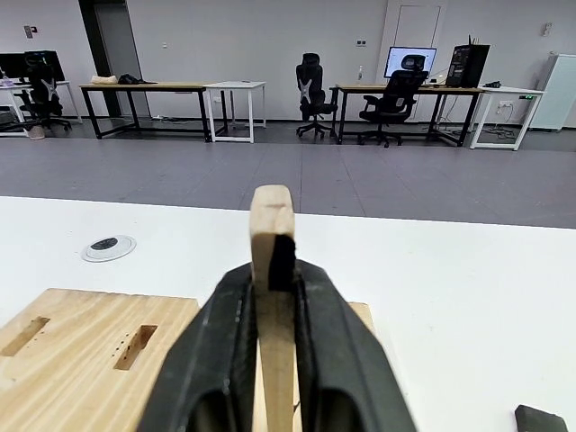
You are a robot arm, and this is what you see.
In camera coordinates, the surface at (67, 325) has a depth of 18.6 centimetres.
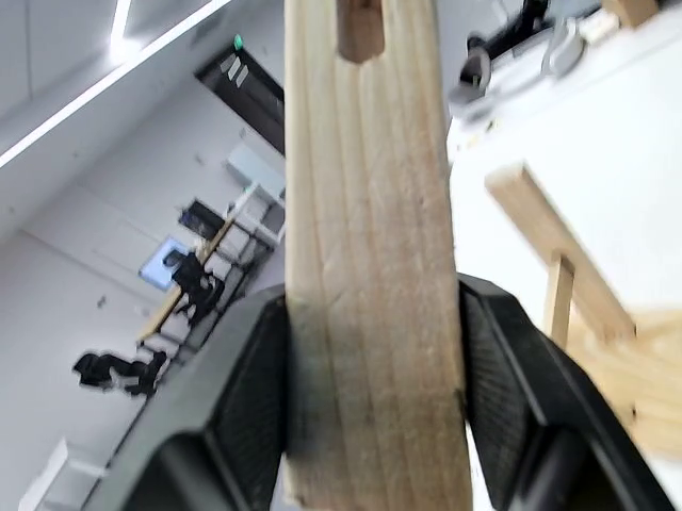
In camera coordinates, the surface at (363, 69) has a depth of 8.2 centimetres.
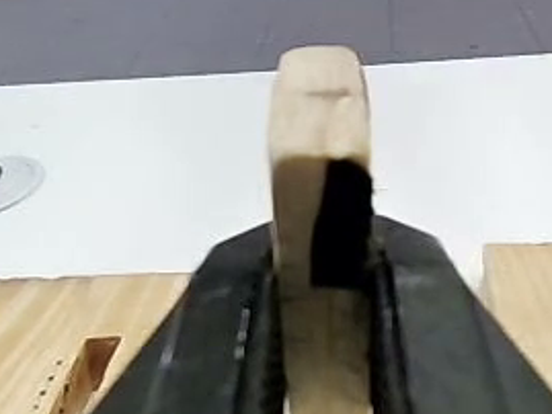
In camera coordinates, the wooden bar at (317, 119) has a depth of 7.4 centimetres.
